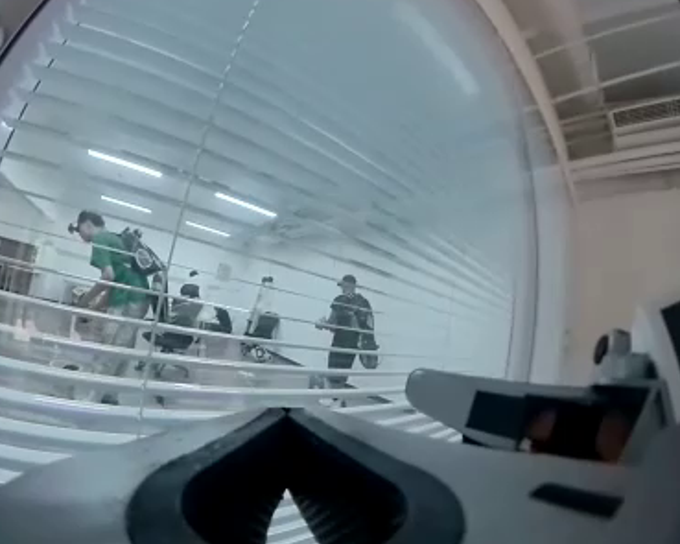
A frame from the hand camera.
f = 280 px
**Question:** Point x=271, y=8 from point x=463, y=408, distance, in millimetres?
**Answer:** 399mm.

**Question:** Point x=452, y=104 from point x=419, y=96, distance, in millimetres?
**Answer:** 117mm.

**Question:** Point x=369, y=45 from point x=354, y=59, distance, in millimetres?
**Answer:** 54mm.

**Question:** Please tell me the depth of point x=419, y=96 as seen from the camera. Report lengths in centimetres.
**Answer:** 39.6cm.

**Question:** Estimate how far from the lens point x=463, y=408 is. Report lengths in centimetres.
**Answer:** 15.9cm.

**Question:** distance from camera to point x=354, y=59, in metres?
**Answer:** 0.308m.

